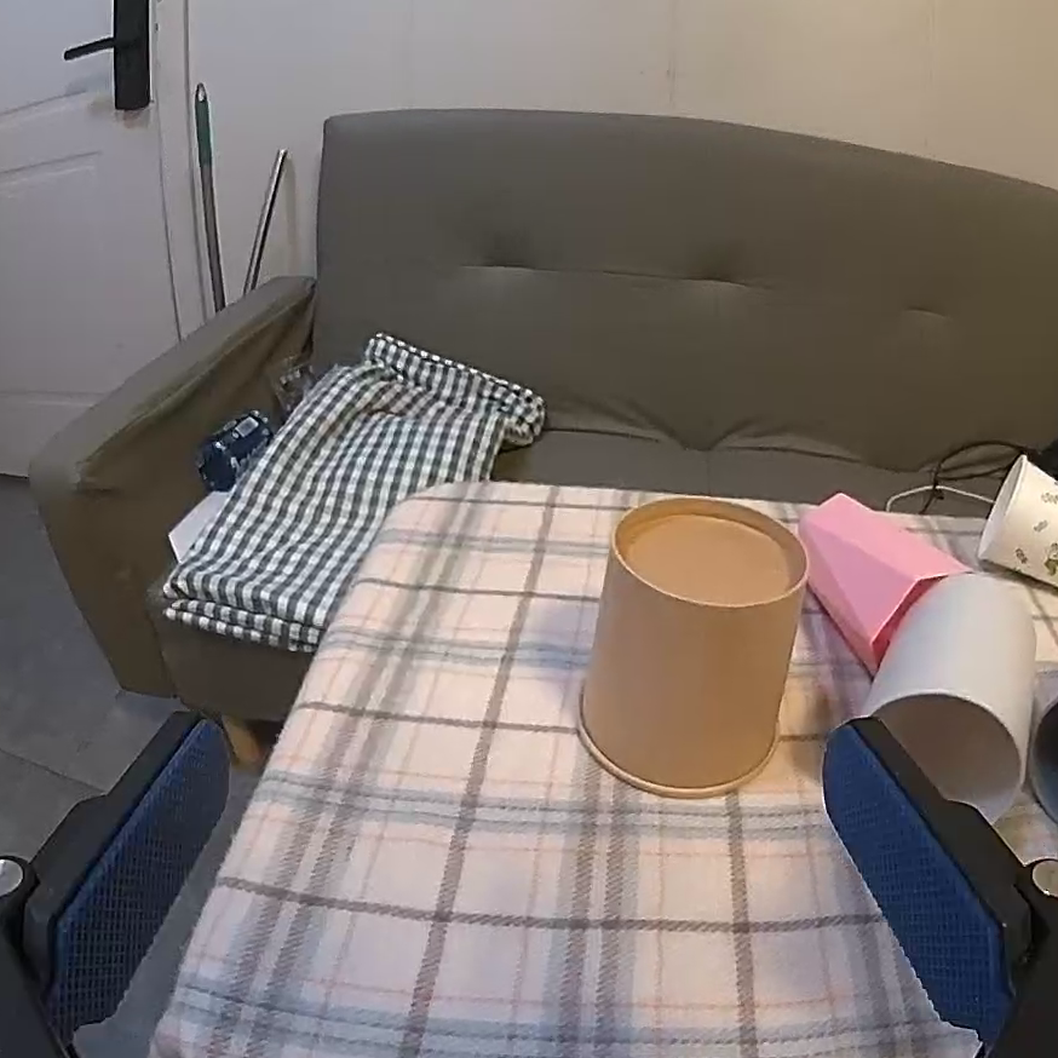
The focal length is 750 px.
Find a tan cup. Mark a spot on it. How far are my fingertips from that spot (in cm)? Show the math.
Where the fingertips would meet: at (521, 705), depth ≈ 13.1 cm
Tan cup: at (690, 645), depth ≈ 24.2 cm
Ahead = object depth - fingertip depth = 24.2 - 13.1 = 11.1 cm
Right of the fingertips ≈ 5.6 cm
Down from the fingertips ≈ 1.0 cm
Distance = √(ahead² + right² + down²) = √(11.1² + 5.6² + 1.0²) = 12.5 cm
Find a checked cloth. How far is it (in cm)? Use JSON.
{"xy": [334, 483], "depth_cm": 79.9}
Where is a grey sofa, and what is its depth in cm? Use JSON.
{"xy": [671, 312], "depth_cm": 97.2}
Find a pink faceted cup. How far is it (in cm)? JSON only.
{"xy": [872, 573], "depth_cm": 31.6}
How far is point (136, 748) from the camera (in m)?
0.881
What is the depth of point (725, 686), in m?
0.247
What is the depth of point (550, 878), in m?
0.234
